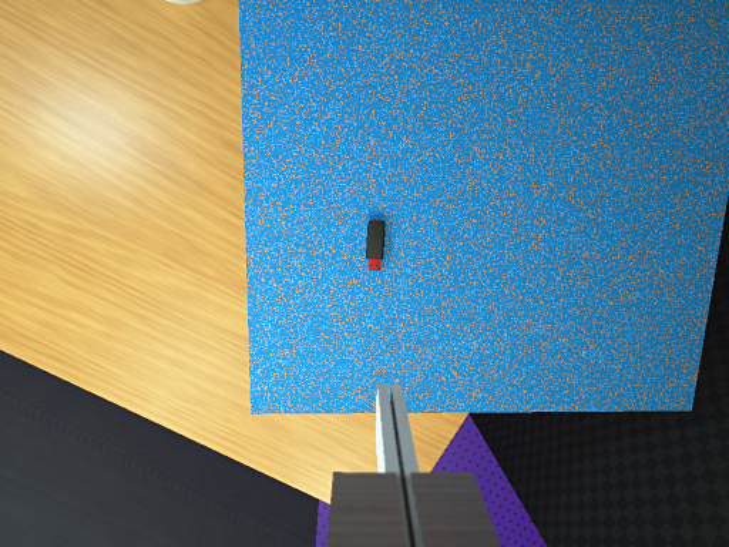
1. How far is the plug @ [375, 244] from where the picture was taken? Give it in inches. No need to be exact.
17 inches.
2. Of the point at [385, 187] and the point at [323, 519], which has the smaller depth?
The point at [385, 187].
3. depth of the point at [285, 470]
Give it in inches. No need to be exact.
19 inches.
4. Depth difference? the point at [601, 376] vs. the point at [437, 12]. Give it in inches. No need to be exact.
3 inches.
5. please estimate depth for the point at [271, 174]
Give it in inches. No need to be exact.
16 inches.
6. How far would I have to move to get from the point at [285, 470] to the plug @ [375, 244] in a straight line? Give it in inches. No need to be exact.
11 inches.
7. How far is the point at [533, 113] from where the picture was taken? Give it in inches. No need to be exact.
16 inches.
